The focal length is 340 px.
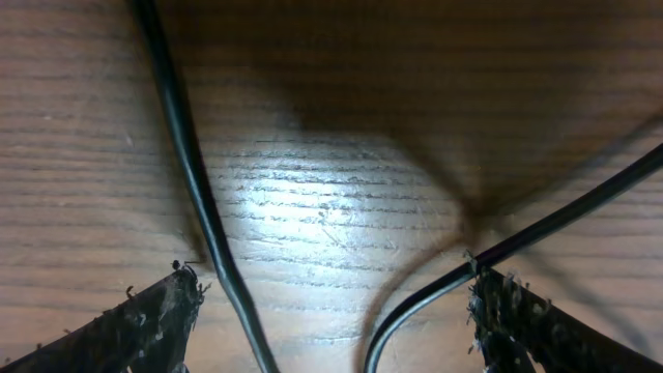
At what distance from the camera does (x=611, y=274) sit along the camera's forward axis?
111 mm

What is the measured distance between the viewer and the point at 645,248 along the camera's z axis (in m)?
0.106

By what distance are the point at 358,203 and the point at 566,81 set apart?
0.059 meters

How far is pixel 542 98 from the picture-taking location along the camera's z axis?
0.081m

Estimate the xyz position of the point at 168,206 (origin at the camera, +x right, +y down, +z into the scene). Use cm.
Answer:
(-4.5, 0.6, 9.5)

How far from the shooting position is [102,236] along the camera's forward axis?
10.0 cm

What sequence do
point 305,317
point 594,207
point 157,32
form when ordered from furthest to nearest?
point 305,317 > point 594,207 > point 157,32

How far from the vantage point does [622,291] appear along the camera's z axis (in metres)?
0.115

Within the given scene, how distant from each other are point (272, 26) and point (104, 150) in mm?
54

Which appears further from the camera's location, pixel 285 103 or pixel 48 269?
pixel 48 269

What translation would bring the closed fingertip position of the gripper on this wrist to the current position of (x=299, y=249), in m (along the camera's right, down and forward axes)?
(-0.008, -0.015, 0.008)

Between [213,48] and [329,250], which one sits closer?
[213,48]

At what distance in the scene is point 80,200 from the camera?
3.67 inches

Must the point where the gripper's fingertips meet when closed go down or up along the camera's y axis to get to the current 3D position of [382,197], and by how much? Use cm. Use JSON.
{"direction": "up", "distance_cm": 3.1}

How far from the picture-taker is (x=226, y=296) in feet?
0.371

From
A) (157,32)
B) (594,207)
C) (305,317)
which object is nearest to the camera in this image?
(157,32)

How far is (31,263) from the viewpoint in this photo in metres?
0.105

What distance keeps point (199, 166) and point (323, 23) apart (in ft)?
0.156

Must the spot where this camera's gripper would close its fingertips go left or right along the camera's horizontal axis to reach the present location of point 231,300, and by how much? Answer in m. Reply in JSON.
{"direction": "left", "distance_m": 0.032}

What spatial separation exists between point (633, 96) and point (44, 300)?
0.604ft

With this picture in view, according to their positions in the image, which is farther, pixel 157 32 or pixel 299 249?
pixel 299 249

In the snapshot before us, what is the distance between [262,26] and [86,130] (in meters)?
0.052

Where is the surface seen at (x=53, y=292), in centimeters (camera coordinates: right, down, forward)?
(-9.2, 3.6, 11.1)

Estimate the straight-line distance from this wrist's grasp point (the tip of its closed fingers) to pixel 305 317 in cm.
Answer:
2.8

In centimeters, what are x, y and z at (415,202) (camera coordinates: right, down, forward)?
(2.5, 0.5, 9.5)

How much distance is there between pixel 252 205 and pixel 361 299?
5.1 cm

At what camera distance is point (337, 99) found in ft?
0.265
